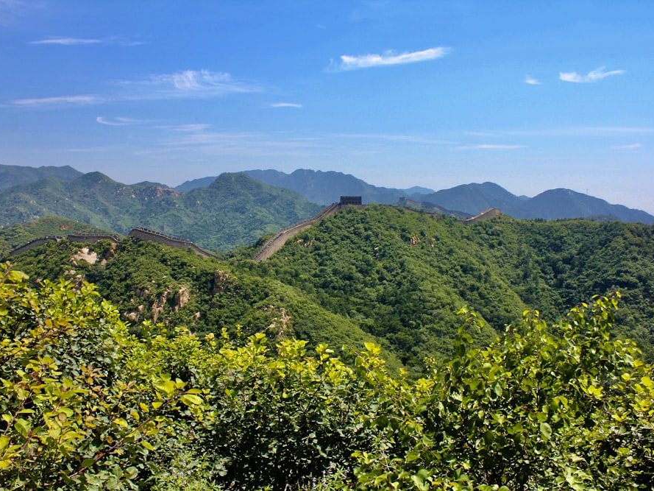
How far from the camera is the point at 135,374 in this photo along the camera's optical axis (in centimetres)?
860

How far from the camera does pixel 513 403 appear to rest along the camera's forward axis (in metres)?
5.02

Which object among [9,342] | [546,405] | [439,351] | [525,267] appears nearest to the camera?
[546,405]

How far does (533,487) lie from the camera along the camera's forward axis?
16.0 feet

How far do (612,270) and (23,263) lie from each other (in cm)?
6762

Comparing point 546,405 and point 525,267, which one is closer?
point 546,405

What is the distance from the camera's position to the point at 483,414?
4623mm

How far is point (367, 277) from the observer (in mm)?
53268

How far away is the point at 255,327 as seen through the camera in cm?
3202

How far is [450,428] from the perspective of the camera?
4.84m

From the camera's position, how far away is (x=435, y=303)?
44665 millimetres

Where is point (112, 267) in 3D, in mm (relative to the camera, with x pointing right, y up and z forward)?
(-19985, -2075, 40869)

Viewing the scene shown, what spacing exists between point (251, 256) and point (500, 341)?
5223 centimetres

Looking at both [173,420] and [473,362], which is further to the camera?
[173,420]

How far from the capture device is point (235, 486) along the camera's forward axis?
741 centimetres

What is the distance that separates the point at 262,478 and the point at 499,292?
51.7 meters

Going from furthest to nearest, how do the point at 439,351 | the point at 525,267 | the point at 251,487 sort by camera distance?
1. the point at 525,267
2. the point at 439,351
3. the point at 251,487

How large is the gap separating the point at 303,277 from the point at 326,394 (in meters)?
42.9

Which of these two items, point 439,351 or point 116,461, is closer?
point 116,461

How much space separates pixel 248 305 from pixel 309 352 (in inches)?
309

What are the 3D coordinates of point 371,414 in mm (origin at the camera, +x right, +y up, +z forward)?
(701, -2649, 7025)

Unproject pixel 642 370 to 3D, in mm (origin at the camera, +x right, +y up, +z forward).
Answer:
(3939, -1565, 5711)

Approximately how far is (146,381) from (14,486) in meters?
4.96
